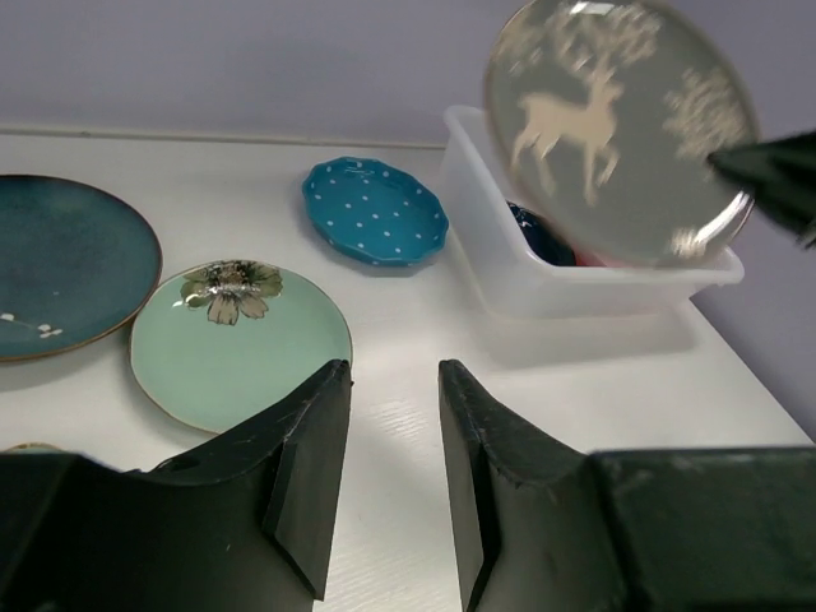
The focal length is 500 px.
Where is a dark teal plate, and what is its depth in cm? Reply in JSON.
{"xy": [80, 255], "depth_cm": 46.2}
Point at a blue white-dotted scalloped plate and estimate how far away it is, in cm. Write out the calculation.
Location: (375, 213)
Edge pixels: (304, 182), (443, 243)
Size in pixels = sqrt((443 - 304)^2 + (243 - 182)^2) = 152 px
True size ≈ 19.5 cm
Distance from the camera = focal length * true size / size in pixels = 500 * 19.5 / 152 = 64.1 cm
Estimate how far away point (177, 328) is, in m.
0.463
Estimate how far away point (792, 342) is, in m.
0.731
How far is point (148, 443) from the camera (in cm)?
39.5
